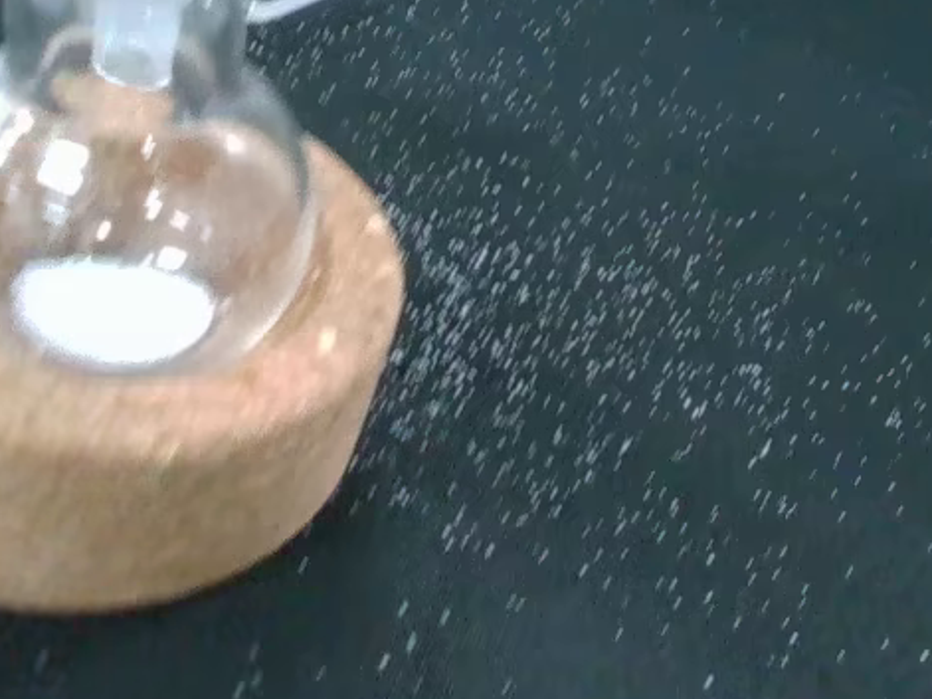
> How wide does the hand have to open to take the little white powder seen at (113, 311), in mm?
13 mm
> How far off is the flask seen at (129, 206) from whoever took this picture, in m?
0.151 m
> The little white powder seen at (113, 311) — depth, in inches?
5.9 in
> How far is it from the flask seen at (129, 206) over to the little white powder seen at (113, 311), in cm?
1.3 cm
